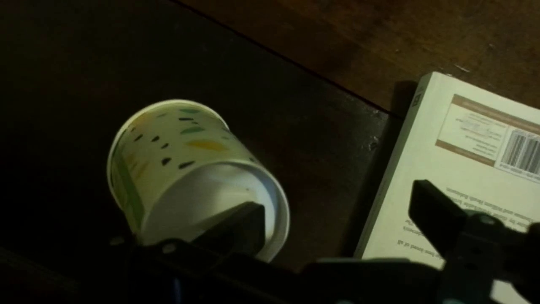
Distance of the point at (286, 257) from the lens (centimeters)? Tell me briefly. Looking through the camera, the point at (286, 257) is about 8.8 cm away.
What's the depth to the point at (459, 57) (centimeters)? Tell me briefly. The point at (459, 57) appears at a camera distance of 25.5 cm.
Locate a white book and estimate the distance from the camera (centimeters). (472, 169), 22.3 cm
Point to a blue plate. No blue plate in view, so I can't say.
